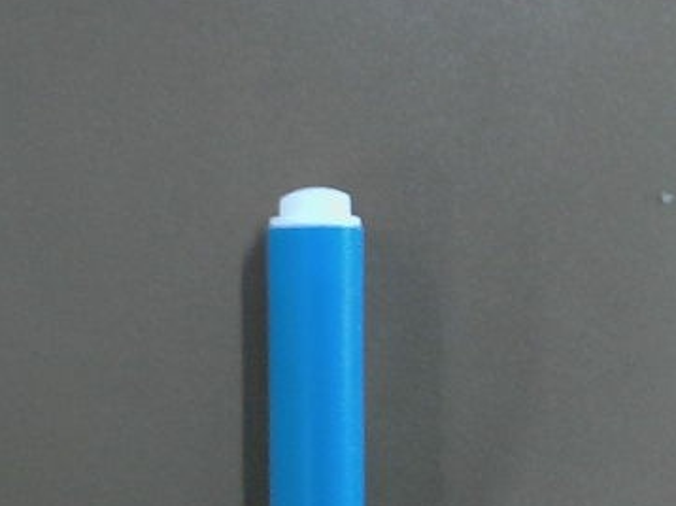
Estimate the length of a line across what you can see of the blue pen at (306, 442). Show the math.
Real size ≈ 1.5 cm
Opposite edges: (270, 442), (363, 442)
Apparent size = 363 − 270 = 93 px
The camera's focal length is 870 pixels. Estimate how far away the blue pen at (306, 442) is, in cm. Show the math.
Distance = focal length × real size / apparent size = 870 × 1.5 / 93 = 14.0 cm
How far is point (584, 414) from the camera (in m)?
0.157
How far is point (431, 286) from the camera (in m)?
0.157
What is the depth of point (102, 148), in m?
0.157
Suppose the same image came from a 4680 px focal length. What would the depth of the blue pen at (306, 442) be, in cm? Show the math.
Distance = focal length × real size / apparent size = 4680 × 1.5 / 93 = 75.5 cm
